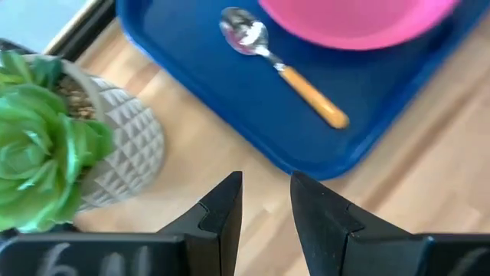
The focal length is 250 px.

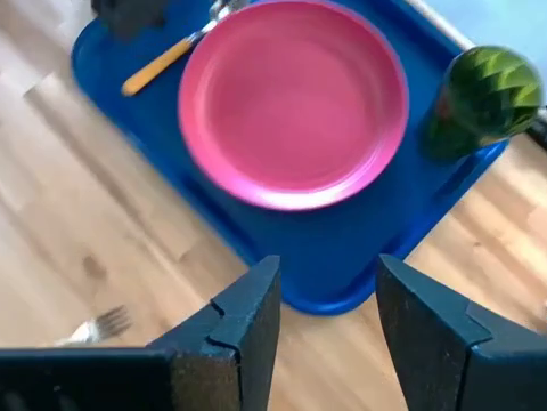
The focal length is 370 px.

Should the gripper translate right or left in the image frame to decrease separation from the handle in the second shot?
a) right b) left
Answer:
b
